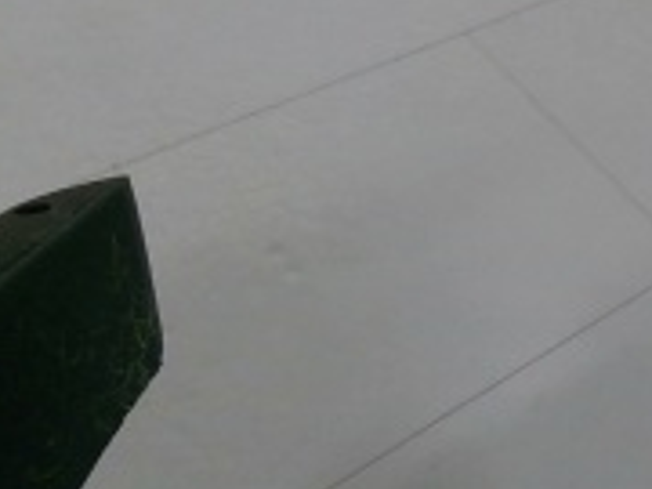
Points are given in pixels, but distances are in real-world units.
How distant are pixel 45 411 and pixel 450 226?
0.388 ft

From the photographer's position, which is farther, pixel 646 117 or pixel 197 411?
pixel 646 117

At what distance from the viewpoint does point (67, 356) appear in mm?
80

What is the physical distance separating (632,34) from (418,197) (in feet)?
0.289

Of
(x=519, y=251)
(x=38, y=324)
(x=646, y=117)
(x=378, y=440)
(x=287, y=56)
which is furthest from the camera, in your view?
(x=287, y=56)

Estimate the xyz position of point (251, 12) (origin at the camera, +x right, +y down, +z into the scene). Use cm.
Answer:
(-1.9, -6.4, 22.9)

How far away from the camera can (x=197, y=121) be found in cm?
20.5

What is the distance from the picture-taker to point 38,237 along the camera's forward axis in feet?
0.258

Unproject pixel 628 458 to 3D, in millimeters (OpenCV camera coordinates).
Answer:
(59, 42, 144)

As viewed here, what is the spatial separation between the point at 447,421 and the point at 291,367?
33 mm

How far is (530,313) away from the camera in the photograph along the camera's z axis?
16.5cm

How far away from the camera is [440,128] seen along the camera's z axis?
199 mm

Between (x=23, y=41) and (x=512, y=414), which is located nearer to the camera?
(x=512, y=414)

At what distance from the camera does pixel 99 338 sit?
0.085 metres

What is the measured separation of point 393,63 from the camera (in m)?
0.214

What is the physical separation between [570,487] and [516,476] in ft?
0.035

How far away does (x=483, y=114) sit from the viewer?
0.660ft

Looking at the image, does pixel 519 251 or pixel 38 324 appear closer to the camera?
pixel 38 324

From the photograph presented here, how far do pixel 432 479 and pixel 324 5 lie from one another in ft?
0.464

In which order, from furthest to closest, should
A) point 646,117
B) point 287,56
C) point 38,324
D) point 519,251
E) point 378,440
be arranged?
point 287,56, point 646,117, point 519,251, point 378,440, point 38,324

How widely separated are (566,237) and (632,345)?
1.21 inches

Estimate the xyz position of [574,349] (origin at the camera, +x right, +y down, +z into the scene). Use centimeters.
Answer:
(5.2, 2.2, 15.9)

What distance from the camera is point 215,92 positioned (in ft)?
0.691
